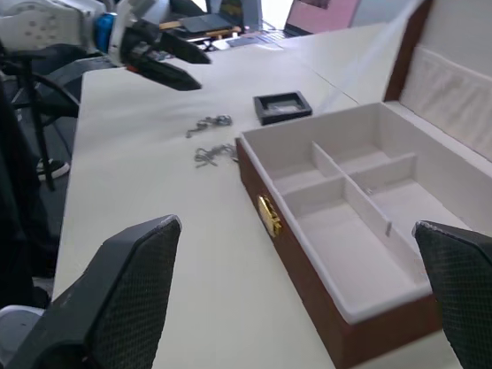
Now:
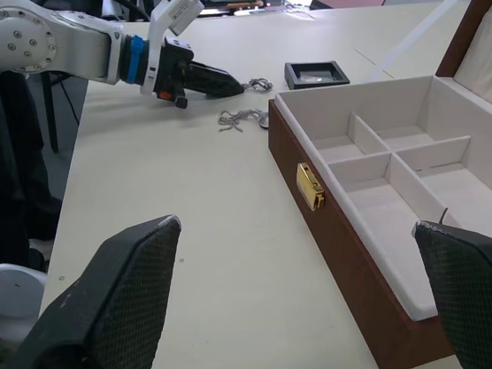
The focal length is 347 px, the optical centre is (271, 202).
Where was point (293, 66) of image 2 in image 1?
[261, 99]
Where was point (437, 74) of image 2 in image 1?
[383, 100]
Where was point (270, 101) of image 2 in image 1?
[236, 139]
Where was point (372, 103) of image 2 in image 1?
[329, 131]
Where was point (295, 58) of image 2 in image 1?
[263, 89]
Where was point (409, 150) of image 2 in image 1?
[360, 172]
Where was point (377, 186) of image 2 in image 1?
[335, 206]
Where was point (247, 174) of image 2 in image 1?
[221, 206]
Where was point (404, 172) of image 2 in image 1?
[356, 192]
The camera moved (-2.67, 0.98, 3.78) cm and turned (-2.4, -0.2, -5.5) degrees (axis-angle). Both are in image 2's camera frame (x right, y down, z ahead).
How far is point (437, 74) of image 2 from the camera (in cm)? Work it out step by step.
Same point in image 1: (383, 100)
Lens distortion: small
Corrected for the turn = (383, 100) rotated by (2.4, 0.2, 5.5) degrees = (396, 95)
Disparity in x = 396 - 437 = -41 px
Pixels from centre = 396 - 271 = 125 px
Depth = (focal length · move right - pixels from centre · move ahead) / disparity = (347 · (-2.67) - 125 · 3.78) / (-41) = (-926.49 - 472.5) / (-41) = -1398.99 / (-41) = 34.1 cm
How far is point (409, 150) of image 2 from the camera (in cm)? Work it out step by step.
Same point in image 1: (360, 172)
Lens distortion: small
Corrected for the turn = (360, 172) rotated by (2.4, 0.2, 5.5) degrees = (365, 166)
Disparity in x = 365 - 409 = -44 px
Pixels from centre = 365 - 271 = 94 px
Depth = (focal length · move right - pixels from centre · move ahead) / disparity = (347 · (-2.67) - 94 · 3.78) / (-44) = (-926.49 - 355.32) / (-44) = -1281.81 / (-44) = 29.1 cm
